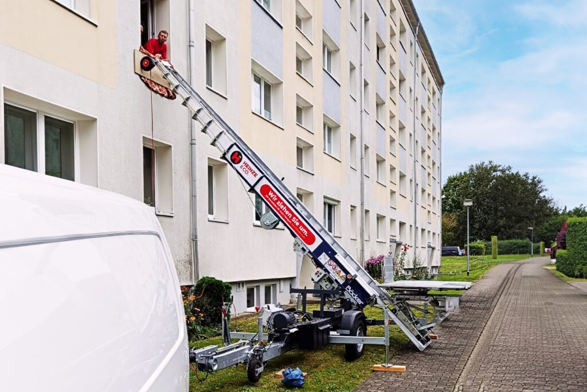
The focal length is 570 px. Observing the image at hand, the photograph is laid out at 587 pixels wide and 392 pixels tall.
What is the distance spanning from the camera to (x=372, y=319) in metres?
10.1

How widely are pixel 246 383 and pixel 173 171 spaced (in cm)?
495

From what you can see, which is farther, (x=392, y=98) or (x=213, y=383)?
(x=392, y=98)

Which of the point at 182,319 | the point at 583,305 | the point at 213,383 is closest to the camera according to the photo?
the point at 182,319

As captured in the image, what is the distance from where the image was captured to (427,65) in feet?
148

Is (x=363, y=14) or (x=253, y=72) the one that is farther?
(x=363, y=14)

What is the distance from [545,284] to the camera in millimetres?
27406

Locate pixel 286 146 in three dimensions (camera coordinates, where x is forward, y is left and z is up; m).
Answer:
(16.86, 0.21, 1.47)

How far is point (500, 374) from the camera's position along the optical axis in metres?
8.36

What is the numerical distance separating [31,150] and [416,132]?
33.3 meters

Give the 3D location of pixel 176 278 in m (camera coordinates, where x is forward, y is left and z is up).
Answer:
(3.00, 0.62, -0.43)

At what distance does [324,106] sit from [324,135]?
160cm

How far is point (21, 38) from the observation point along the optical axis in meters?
7.54

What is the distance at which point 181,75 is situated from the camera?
449 inches

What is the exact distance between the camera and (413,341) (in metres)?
9.50

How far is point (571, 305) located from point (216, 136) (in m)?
13.9

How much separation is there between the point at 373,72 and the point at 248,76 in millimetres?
14412

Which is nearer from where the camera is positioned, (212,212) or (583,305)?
(212,212)

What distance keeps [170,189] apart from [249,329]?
123 inches

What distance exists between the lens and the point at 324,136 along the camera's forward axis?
21.4 meters

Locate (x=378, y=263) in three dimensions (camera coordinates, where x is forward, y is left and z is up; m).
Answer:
(23.55, -3.48, -2.76)

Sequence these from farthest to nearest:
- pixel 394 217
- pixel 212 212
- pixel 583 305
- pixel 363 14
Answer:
pixel 394 217
pixel 363 14
pixel 583 305
pixel 212 212

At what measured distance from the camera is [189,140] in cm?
1157
